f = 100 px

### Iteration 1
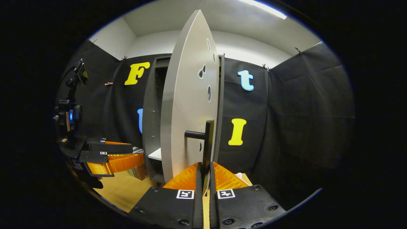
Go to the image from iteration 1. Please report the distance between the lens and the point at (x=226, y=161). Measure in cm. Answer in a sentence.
The camera sees the point at (x=226, y=161) at a depth of 91.4 centimeters.

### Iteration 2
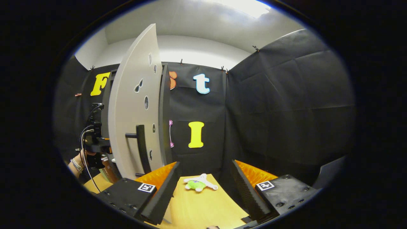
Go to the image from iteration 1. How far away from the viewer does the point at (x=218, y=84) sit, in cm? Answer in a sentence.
The distance between the lens and the point at (x=218, y=84) is 41.8 centimeters.
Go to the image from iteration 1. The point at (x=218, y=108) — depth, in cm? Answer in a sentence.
The camera sees the point at (x=218, y=108) at a depth of 42.2 centimeters.
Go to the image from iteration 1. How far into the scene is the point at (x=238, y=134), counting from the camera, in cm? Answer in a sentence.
The image puts the point at (x=238, y=134) at a depth of 90.8 centimeters.
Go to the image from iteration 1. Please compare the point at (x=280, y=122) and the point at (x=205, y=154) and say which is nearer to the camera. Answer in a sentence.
Measured from the camera, the closer of the point at (x=280, y=122) and the point at (x=205, y=154) is the point at (x=205, y=154).
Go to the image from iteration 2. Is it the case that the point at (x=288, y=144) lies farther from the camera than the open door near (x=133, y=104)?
Yes
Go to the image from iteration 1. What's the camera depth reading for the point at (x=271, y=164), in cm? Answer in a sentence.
The distance from the camera to the point at (x=271, y=164) is 73.7 centimeters.
